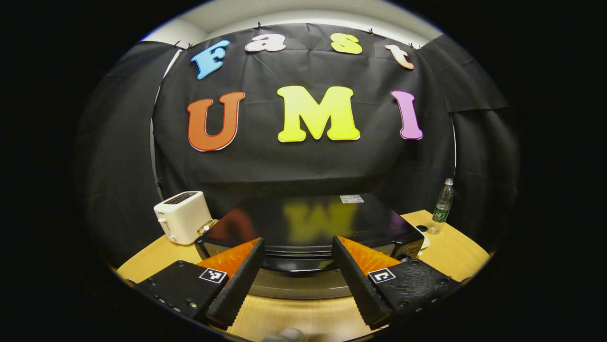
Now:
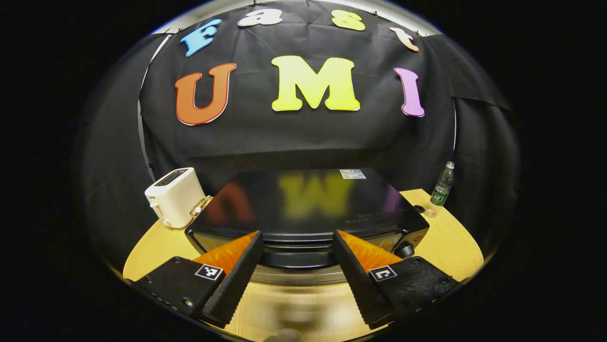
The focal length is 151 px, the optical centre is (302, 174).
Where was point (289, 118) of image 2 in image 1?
[294, 148]
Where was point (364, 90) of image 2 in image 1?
[363, 117]
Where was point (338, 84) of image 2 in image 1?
[339, 114]
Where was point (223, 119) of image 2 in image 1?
[232, 148]
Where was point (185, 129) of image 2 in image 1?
[196, 154]
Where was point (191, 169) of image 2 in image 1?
[200, 192]
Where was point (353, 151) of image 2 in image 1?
[355, 180]
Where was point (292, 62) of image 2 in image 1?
[296, 93]
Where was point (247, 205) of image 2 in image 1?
[253, 225]
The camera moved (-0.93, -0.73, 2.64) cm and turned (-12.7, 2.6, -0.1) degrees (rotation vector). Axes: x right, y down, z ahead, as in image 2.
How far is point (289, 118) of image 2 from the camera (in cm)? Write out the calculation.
Same point in image 1: (294, 148)
Lens distortion: too large to triangulate
Depth ≈ 47.4 cm
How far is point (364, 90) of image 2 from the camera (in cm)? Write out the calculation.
Same point in image 1: (363, 117)
Lens distortion: too large to triangulate
Depth ≈ 44.8 cm
